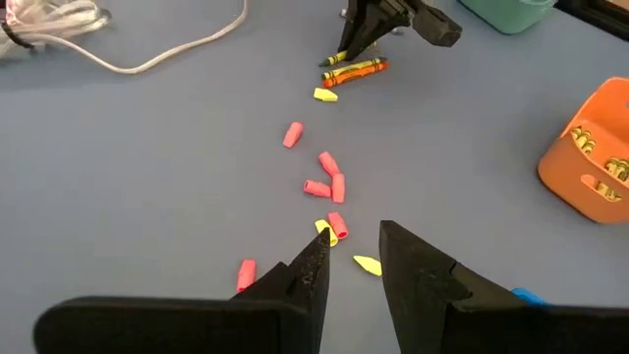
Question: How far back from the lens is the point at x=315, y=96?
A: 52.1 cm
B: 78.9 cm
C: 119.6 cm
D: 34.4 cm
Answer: D

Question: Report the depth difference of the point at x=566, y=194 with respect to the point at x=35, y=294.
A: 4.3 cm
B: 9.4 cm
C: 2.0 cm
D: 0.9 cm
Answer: B

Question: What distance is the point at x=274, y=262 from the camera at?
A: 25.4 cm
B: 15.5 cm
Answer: A

